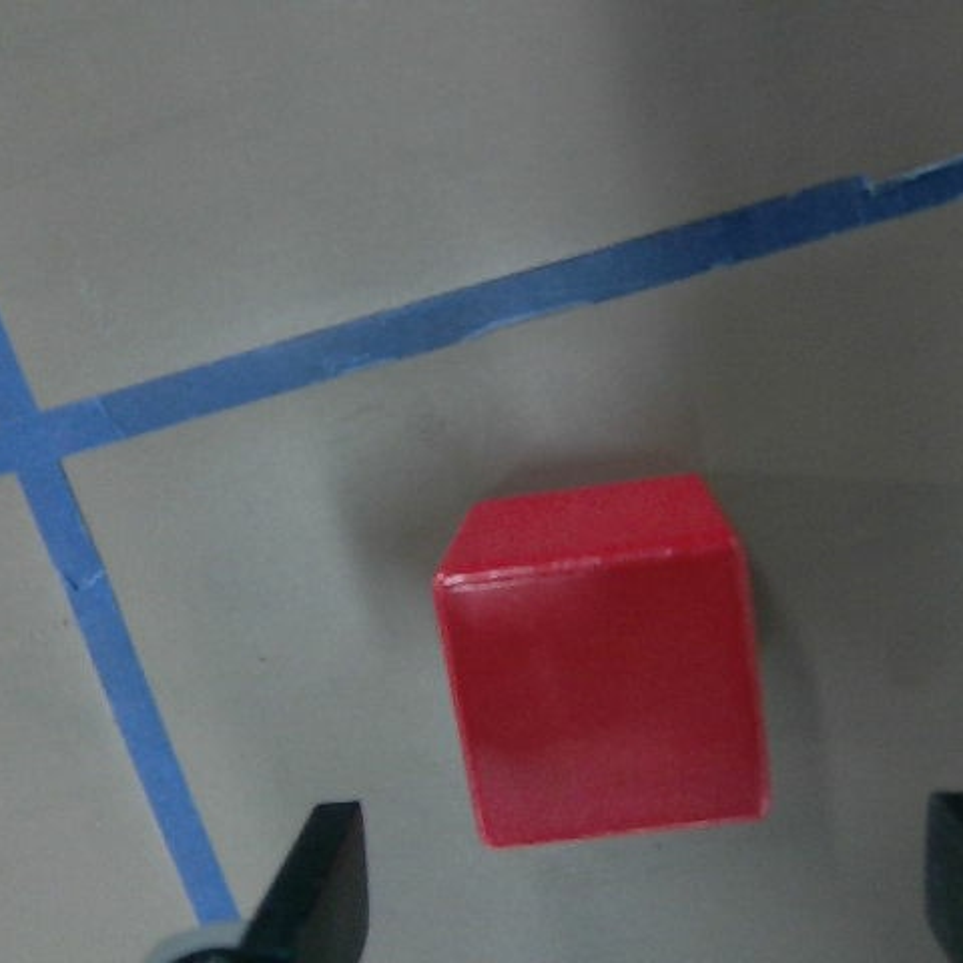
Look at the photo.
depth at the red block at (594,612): 14.7 cm
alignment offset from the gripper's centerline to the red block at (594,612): 0.8 cm left and 3.9 cm up
